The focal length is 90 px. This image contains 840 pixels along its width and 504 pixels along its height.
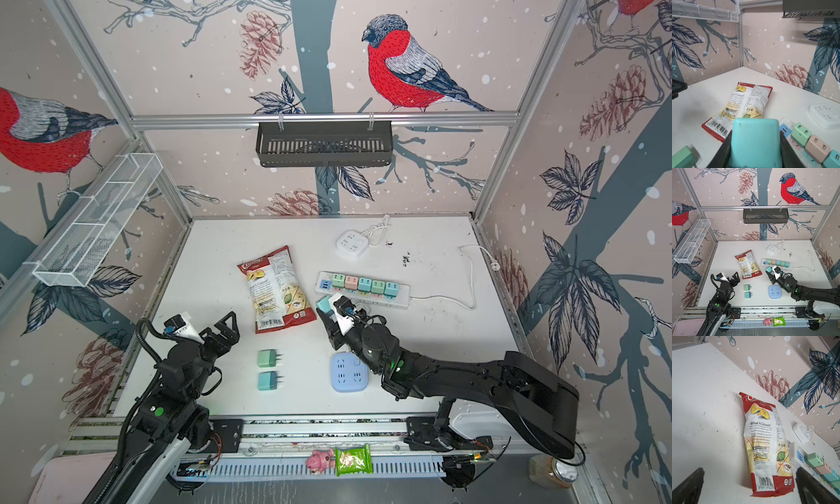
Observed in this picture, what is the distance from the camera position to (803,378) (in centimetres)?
56.4

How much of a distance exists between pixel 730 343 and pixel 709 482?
1.896 ft

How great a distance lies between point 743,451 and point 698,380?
246 millimetres

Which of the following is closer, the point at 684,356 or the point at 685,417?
the point at 685,417

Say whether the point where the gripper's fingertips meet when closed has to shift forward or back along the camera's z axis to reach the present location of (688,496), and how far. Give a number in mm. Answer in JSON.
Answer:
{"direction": "back", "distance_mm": 25}

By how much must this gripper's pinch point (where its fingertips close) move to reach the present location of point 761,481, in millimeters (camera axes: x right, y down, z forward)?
(17, 70, 104)

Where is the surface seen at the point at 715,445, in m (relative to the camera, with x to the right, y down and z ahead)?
(-0.095, 0.055, 0.215)

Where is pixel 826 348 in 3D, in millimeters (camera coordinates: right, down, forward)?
(334, -322, 471)

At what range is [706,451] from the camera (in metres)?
0.196

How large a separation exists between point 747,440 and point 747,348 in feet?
1.547

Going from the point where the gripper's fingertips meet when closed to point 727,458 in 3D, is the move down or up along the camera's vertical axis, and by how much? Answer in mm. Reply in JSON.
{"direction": "down", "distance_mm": 35}

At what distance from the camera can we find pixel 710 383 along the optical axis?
309 mm

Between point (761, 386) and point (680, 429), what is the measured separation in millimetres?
467

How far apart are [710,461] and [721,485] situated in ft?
0.162

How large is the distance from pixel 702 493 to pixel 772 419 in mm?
231

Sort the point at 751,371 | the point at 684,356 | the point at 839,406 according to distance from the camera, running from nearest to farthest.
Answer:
1. the point at 684,356
2. the point at 751,371
3. the point at 839,406

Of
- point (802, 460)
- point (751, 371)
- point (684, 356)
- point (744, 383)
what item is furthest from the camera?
point (751, 371)

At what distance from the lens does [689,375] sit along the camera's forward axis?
0.880 ft

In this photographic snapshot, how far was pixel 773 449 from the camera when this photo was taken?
0.278 meters

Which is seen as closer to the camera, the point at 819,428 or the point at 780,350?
the point at 780,350

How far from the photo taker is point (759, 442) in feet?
0.856

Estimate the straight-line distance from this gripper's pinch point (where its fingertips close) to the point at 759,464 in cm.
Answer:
14.6

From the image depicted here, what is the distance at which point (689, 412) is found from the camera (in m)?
0.214

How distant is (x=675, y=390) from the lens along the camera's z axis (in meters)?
0.219

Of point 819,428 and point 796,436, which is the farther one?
point 819,428

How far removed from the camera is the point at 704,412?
0.239 metres

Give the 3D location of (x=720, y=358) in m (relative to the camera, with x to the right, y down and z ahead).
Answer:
(-0.172, -0.273, 0.433)
